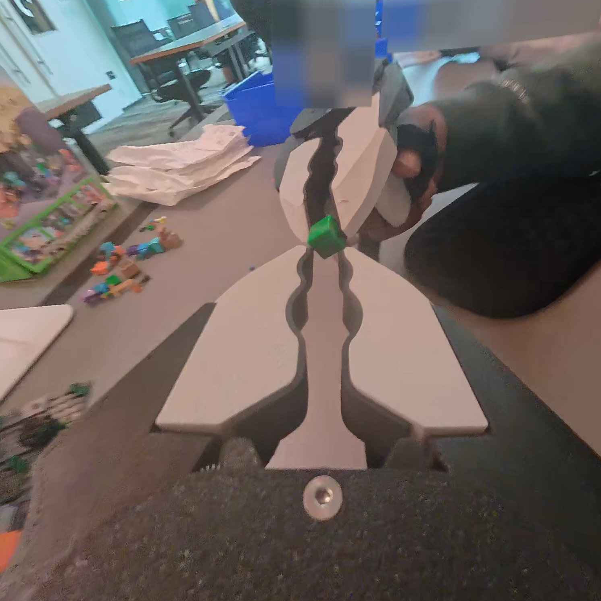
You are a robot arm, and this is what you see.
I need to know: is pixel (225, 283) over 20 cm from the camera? Yes
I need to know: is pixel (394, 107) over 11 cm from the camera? Yes
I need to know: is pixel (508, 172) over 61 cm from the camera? No
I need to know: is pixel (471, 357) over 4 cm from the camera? Yes
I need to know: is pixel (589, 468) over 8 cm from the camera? Yes
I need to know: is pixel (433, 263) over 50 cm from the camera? No
